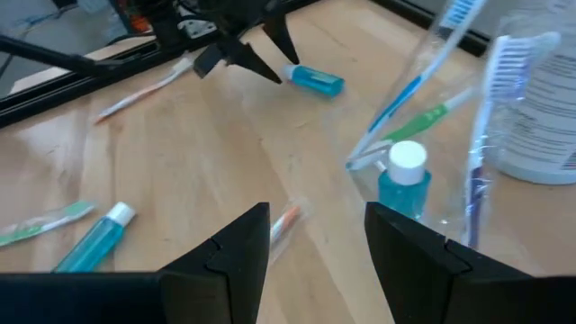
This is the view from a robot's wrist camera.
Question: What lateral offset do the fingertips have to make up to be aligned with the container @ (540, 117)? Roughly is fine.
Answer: Close to 7 inches to the right.

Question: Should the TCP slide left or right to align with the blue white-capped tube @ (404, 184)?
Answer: Should be right.

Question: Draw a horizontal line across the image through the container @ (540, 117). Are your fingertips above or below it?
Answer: The fingertips appear below the container @ (540, 117) in the image.

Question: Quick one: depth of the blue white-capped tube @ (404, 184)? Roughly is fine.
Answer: It's roughly 7 inches from the lens.

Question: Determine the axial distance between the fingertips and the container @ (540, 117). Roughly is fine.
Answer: Approximately 4 inches.

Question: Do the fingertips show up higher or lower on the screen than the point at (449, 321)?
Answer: The fingertips are higher in the 2D image.

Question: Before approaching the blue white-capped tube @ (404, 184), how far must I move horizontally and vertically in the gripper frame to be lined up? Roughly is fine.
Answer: Move 3 inches to the right and 1 inch down.

